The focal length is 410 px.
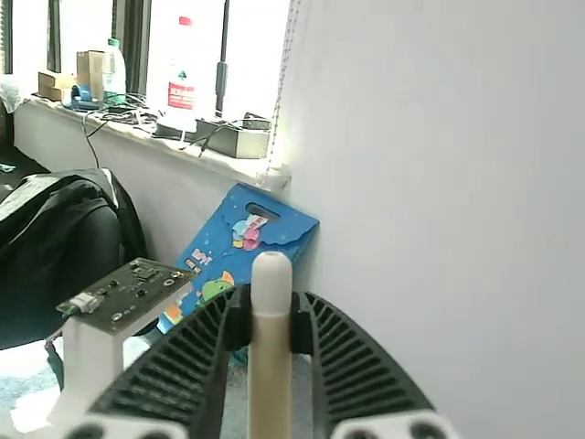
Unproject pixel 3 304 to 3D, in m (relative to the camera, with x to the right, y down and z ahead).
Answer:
(-0.505, 0.142, 0.696)

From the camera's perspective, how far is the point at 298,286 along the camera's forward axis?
63.0 cm

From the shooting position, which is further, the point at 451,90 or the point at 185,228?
the point at 185,228

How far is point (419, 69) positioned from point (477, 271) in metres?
0.231

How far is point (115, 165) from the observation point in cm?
97.1

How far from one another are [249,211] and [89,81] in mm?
744

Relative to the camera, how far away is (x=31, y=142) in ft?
4.296

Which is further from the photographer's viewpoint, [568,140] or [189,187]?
[189,187]

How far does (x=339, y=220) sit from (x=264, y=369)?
1.462ft

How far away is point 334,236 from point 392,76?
8.59 inches

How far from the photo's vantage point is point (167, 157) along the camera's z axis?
0.816m

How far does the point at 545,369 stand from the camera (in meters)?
0.407

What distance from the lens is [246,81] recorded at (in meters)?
0.803

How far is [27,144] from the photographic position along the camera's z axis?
133.1 cm

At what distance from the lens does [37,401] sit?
0.478 meters

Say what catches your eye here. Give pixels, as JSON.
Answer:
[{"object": "cream stick", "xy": [271, 274]}]

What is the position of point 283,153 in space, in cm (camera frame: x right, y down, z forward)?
(-2.8, -10.0, 61.8)

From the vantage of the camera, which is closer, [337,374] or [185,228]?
[337,374]
